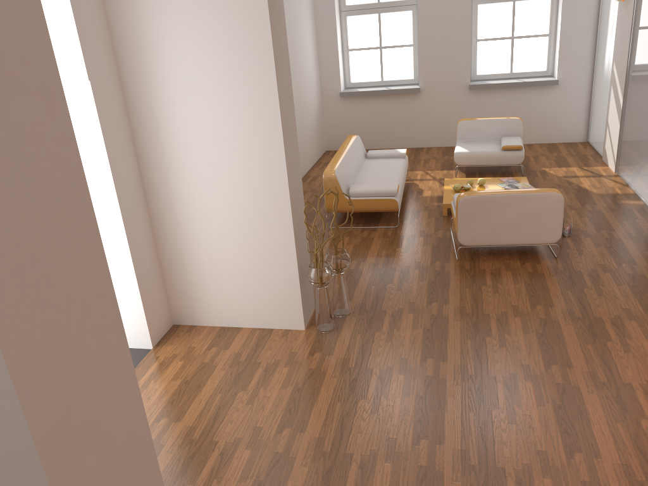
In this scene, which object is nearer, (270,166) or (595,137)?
(270,166)

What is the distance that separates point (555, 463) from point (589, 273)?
2.37 meters

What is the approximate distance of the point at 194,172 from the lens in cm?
404

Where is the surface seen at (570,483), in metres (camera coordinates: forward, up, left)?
(2.79, -1.19, -1.23)

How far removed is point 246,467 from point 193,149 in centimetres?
215

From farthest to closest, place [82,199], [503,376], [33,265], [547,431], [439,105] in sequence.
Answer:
[439,105] > [503,376] > [547,431] > [82,199] > [33,265]

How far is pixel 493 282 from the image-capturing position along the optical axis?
4821mm

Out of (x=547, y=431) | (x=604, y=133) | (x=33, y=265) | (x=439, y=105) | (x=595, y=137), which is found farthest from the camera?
(x=439, y=105)

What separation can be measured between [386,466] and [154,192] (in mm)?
2525

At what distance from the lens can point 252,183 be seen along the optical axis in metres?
3.97

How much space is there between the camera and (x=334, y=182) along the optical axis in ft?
20.1

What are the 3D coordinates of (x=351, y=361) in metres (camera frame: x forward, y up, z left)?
(3.92, -0.83, -0.19)

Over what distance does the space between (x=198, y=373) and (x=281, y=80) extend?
2.10 meters

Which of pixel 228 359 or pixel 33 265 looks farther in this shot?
pixel 228 359

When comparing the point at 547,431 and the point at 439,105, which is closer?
the point at 547,431

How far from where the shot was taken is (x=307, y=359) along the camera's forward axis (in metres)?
3.99

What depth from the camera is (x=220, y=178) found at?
401cm

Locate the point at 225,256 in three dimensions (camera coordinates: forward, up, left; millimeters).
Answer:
(4254, -103, 746)

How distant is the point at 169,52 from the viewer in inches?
147

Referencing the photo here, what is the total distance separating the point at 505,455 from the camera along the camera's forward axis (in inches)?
118

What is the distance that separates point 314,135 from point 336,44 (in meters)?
1.56

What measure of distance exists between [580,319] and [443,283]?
1142 millimetres

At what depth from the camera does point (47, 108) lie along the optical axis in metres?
1.61
